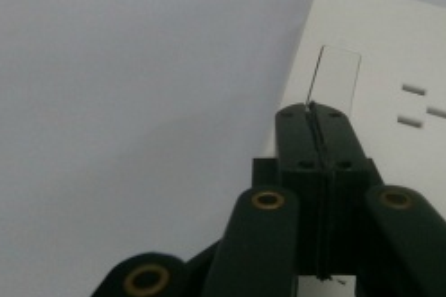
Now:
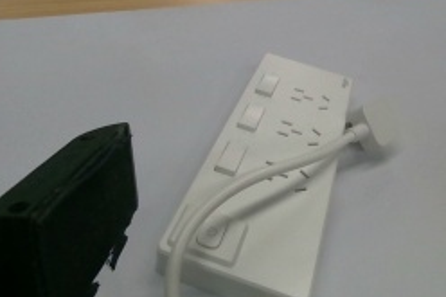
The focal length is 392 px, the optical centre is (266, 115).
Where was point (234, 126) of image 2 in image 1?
hidden
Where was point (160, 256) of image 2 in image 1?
out of view
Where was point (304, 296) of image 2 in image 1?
out of view
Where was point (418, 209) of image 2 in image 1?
out of view
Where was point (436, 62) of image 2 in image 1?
out of view
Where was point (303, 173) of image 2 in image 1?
out of view
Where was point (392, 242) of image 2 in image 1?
out of view
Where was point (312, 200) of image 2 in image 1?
out of view
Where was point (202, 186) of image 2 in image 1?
out of view
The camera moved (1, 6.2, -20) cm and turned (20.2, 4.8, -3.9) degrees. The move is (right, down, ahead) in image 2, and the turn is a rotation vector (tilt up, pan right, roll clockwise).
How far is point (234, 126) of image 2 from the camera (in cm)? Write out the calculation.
In image 1: hidden, so can't triangulate
Depth ≈ 28.6 cm
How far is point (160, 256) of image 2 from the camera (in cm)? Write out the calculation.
In image 1: out of view, so can't triangulate
Depth ≈ 21.1 cm
